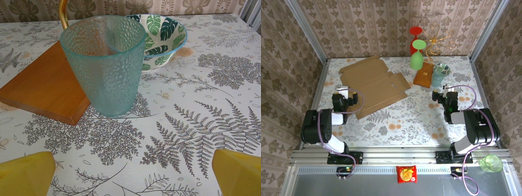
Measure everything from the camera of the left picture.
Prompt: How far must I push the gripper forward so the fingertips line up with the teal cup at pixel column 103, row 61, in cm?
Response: Approximately 5.4 cm.

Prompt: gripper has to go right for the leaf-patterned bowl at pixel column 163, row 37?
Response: yes

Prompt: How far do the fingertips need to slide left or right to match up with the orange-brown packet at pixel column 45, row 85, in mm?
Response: Should be 117 mm to the left.

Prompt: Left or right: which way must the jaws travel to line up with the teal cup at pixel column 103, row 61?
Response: From what I can see, left.

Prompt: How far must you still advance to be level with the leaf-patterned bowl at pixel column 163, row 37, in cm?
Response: Something like 21.8 cm.

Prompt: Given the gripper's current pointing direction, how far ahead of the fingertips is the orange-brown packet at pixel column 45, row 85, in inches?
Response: 5.2 in more.

